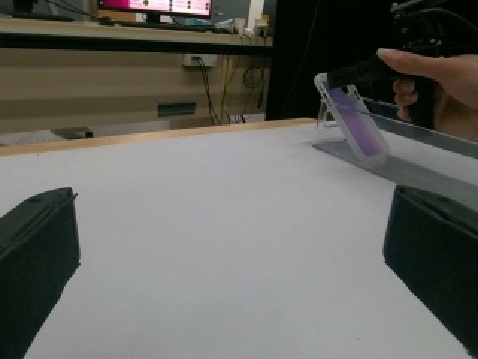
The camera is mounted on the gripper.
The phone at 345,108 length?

approximately 12.6 centimetres

